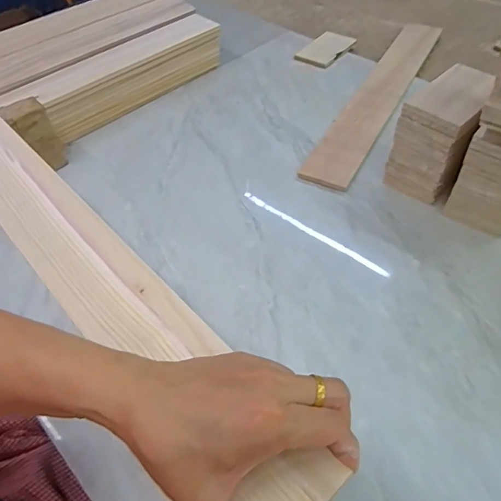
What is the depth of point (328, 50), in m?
0.86
